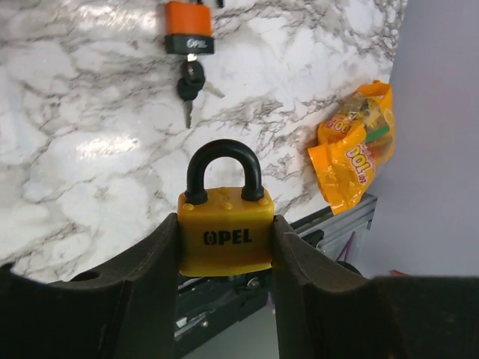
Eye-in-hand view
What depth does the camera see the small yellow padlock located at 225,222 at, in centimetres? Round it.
13 centimetres

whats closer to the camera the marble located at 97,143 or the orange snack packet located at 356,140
The marble

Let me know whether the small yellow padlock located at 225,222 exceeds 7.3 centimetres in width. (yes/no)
No

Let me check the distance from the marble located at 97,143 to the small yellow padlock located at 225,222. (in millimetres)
192 millimetres

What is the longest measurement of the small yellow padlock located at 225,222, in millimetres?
62 millimetres

